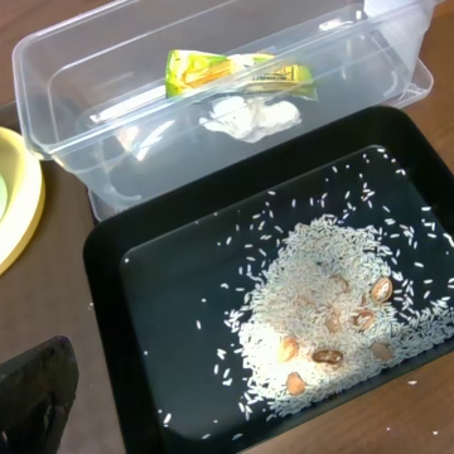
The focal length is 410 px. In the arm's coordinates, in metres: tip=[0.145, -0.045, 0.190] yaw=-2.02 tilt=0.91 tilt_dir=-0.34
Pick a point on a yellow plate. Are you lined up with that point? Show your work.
Yellow plate: at (3, 246)
Where the gripper would land if lowered vertically: (312, 412)
Error right in the image ≈ -0.255 m
Error up in the image ≈ 0.127 m
Image right, in the arm's axes = (cos(yaw), sin(yaw)) = (cos(-2.02), sin(-2.02)) = (-0.434, -0.901)
Image up, in the arm's axes = (-sin(yaw), cos(yaw)) = (0.901, -0.434)
Move = error right × image right + error up × image up = -0.255 × (-0.434, -0.901) + 0.127 × (0.901, -0.434) = (0.225, 0.175) m
Target = tip + move = (0.145, -0.045) + (0.225, 0.175) = (0.370, 0.130) m
Distance to move = √(0.225² + 0.175²) = 0.285 m
Lined up (within 0.02 m)? 0.285 ≥ 0.02, so no
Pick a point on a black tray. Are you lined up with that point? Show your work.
Black tray: at (159, 264)
Where the gripper would land if lowered vertically: (312, 412)
Error right in the image ≈ -0.119 m
Error up in the image ≈ 0.109 m
Image right, in the arm's axes = (cos(yaw), sin(yaw)) = (cos(-2.02), sin(-2.02)) = (-0.434, -0.901)
Image up, in the arm's axes = (-sin(yaw), cos(yaw)) = (0.901, -0.434)
Move = error right × image right + error up × image up = -0.119 × (-0.434, -0.901) + 0.109 × (0.901, -0.434) = (0.150, 0.060) m
Target = tip + move = (0.145, -0.045) + (0.150, 0.060) = (0.295, 0.015) m
Distance to move = √(0.150² + 0.060²) = 0.162 m
Lined up (within 0.02 m)? 0.162 ≥ 0.02, so no
